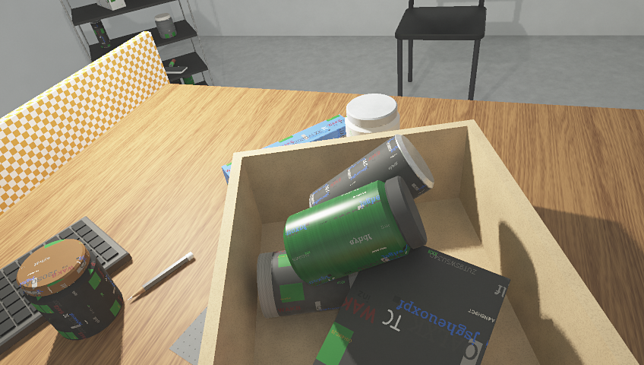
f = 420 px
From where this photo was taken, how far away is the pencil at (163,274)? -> about 53.1 cm
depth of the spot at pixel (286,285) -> about 42.6 cm
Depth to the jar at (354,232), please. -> about 35.5 cm
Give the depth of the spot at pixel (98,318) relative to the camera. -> about 47.0 cm
